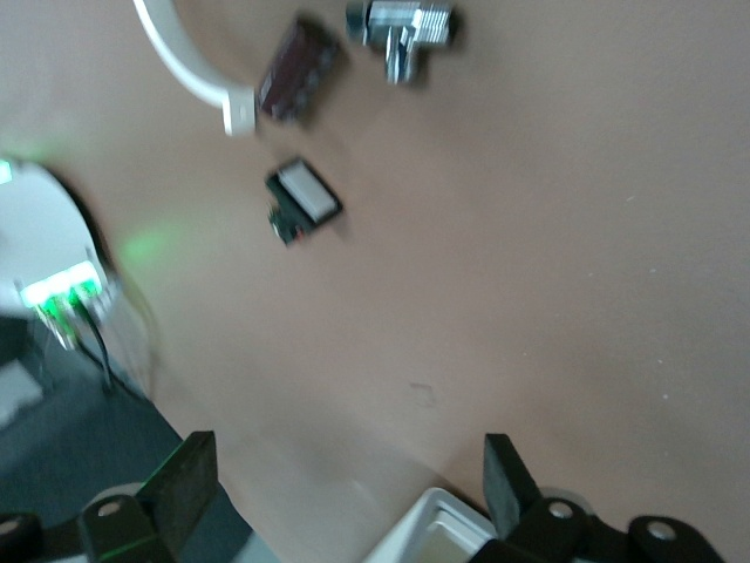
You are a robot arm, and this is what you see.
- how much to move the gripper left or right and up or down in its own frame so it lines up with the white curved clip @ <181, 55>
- 0.130 m left; 0.211 m up
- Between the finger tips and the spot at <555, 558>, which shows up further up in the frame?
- the finger tips
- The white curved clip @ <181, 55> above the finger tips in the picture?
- yes
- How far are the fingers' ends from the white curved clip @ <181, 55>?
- ~0.303 m
